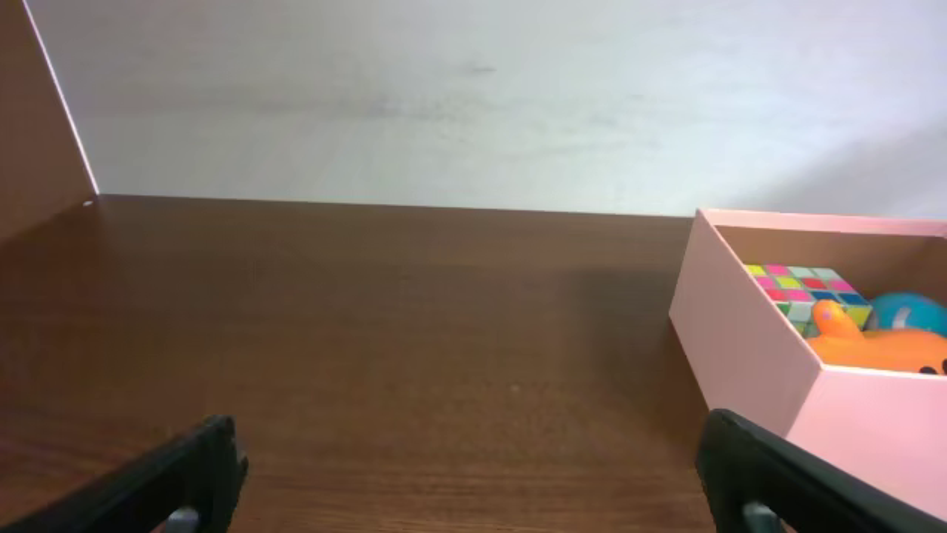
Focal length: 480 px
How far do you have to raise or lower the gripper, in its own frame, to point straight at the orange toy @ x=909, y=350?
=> Down 10.0 cm
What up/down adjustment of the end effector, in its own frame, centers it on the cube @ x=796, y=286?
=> Down 10.0 cm
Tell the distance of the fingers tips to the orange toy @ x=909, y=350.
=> 32.9 cm
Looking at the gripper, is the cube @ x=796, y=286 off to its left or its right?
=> Right
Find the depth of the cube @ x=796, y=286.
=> 36.1 cm
